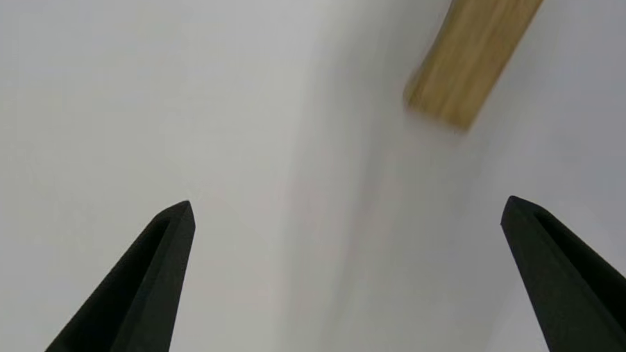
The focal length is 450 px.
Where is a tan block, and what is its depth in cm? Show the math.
Pixel: (474, 51)
Opposite edges: (440, 29), (507, 62)
Size in pixels = sqrt((507 - 440)**2 + (62 - 29)**2) = 75 px
Actual size ~ 2.9 cm
Depth = focal length * actual size / size in pixels = 450 * 2.9 / 75 = 17.4 cm
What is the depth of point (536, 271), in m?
0.113
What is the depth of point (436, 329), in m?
0.272
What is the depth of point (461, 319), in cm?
26.7
